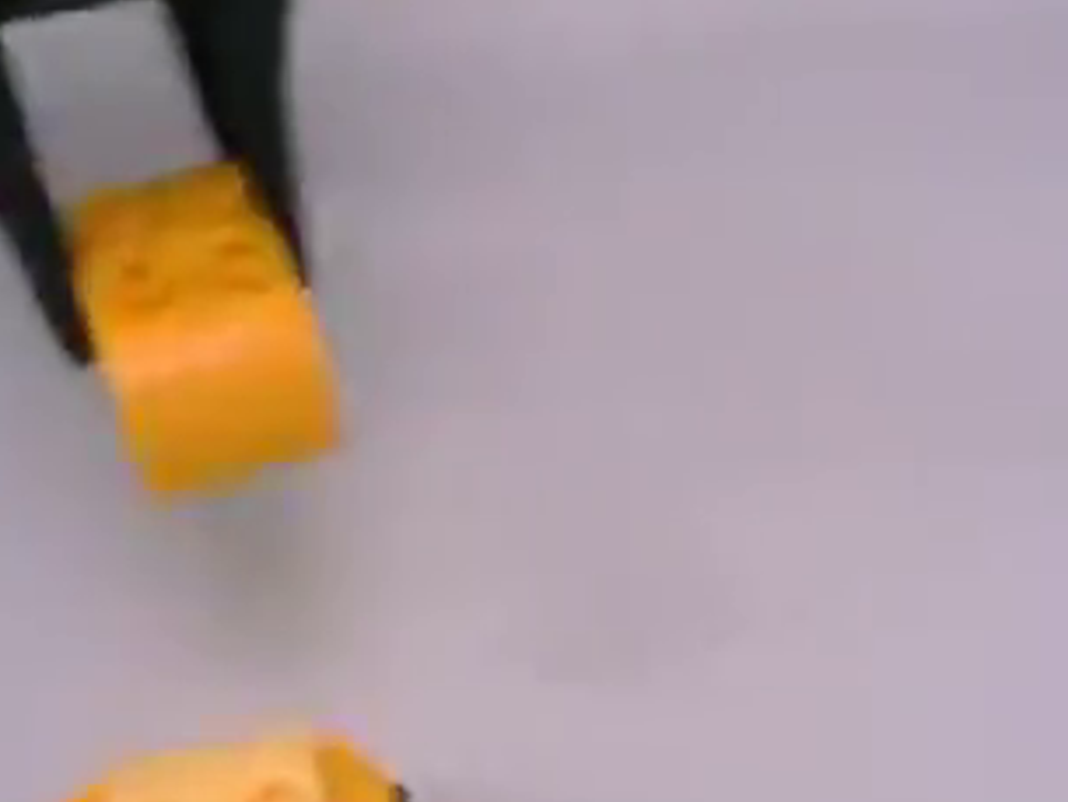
**the yellow block at column 194, row 306 how wide**
That'd be about 32 mm.

**How far is the yellow block at column 194, row 306 from where the picture was taken?**
205 mm or so.

